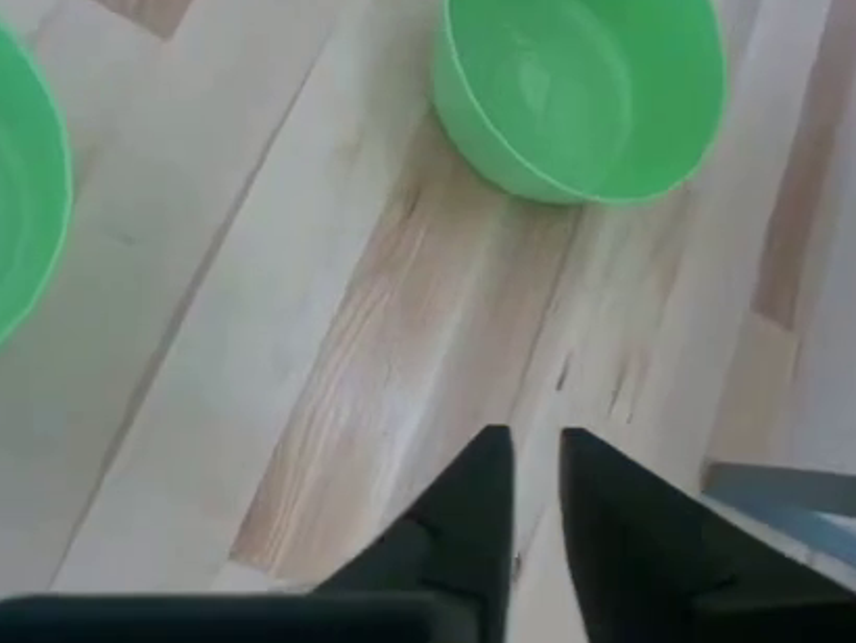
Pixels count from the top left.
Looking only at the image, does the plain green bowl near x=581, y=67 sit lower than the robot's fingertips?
No.
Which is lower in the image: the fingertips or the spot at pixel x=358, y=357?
The fingertips.
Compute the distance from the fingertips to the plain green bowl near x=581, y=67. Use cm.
22.1 centimeters.
